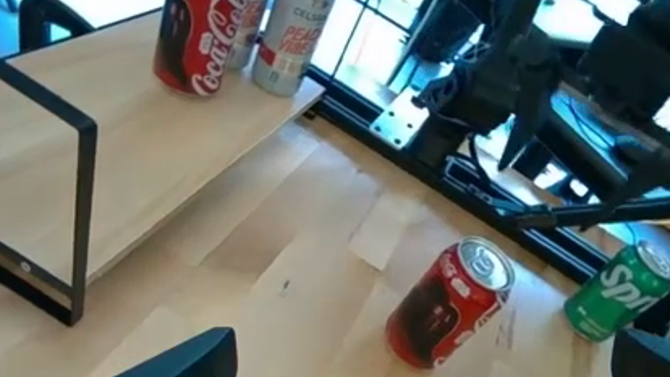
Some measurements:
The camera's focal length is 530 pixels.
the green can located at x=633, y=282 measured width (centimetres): 6
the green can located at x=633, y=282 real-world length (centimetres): 13
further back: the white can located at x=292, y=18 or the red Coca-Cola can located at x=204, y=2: white can
